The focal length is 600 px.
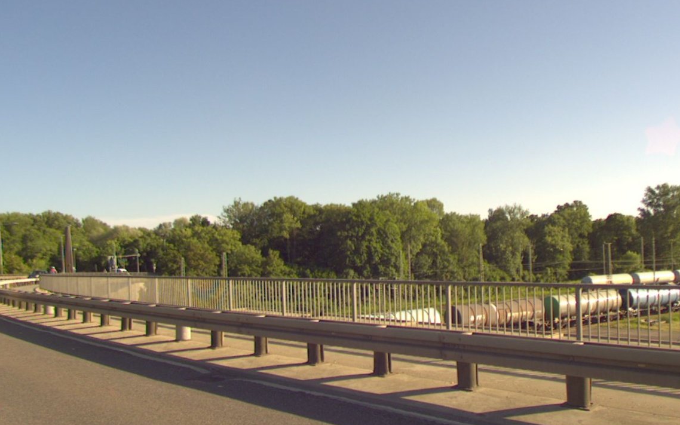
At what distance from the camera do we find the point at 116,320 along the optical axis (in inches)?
597

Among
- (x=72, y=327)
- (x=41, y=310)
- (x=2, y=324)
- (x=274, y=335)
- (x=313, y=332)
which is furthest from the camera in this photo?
(x=41, y=310)

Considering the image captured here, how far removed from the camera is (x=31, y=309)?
20.5m

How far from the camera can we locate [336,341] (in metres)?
7.68

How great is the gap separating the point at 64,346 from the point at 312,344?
5817 millimetres

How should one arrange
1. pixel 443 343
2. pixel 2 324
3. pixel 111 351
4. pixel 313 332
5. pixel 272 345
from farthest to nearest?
pixel 2 324
pixel 111 351
pixel 272 345
pixel 313 332
pixel 443 343

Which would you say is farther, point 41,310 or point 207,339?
point 41,310

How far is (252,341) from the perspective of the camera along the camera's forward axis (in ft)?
34.8

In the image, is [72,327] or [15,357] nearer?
[15,357]

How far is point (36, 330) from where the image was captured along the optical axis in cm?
1440

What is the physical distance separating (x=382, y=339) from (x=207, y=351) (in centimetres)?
397

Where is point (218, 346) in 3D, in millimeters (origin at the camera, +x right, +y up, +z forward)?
(-2069, -2245, 10221)

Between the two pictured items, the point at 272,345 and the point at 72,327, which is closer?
the point at 272,345

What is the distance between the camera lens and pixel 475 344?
6.23 meters

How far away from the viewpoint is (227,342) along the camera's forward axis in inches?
413

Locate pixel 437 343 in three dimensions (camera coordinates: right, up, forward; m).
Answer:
(1.10, -1.43, 6.57)

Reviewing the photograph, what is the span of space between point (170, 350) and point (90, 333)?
3.82 m

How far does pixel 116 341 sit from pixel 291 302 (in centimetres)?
369

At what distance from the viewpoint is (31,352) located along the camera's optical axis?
10.7 metres

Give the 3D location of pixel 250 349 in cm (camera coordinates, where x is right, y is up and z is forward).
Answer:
(-146, -217, 964)

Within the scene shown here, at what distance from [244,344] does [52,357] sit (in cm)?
311

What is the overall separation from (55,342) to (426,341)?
9.02m

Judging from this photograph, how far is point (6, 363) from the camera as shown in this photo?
947 centimetres
